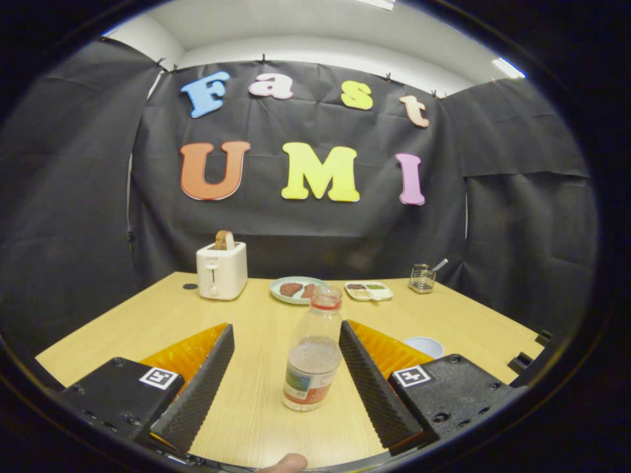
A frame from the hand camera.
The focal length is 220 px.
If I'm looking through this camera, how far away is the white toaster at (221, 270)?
Around 536 millimeters
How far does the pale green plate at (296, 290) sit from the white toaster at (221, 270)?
Around 247 millimeters
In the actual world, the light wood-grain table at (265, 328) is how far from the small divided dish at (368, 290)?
Around 398 millimeters
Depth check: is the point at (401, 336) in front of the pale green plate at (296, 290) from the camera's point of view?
Yep
